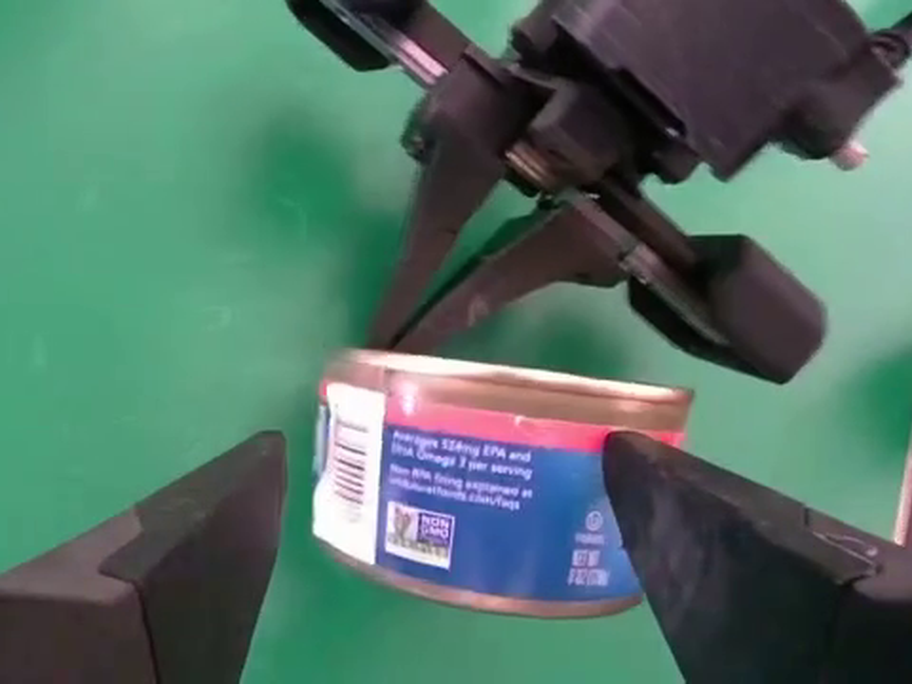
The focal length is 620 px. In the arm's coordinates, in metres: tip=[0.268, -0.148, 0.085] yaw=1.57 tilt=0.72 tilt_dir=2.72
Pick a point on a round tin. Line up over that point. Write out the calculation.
Round tin: at (502, 504)
Going straight down, the gripper lands at: (449, 455)
Offset right in the image ~ 0.009 m
Offset up in the image ~ -0.008 m
Image right, in the arm's axes = (cos(yaw), sin(yaw)) = (cos(1.57), sin(1.57)) = (0.001, 1.000)
Image up, in the arm's axes = (-sin(yaw), cos(yaw)) = (-1.000, 0.001)
Move = offset right * image right + offset up * image up = 0.009 * (0.001, 1.000) + (-0.008) * (-1.000, 0.001) = (0.008, 0.009) m
Goal = tip + move = (0.268, -0.148) + (0.008, 0.009) = (0.276, -0.139) m
Distance to move = sqrt(0.008**2 + 0.009**2) = 0.012 m
Lined up to begin with (within 0.02 m)? 0.012 < 0.02, so yes
